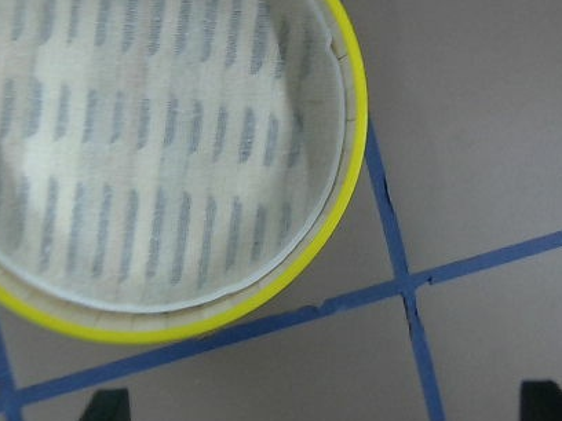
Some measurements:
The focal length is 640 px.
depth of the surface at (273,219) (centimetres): 35.5
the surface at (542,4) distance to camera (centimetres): 39.1
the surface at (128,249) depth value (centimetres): 34.5
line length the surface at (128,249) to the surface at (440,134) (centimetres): 19.8
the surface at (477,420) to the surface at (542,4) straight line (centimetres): 26.5
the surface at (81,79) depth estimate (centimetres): 33.3
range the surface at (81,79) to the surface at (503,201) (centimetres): 26.3
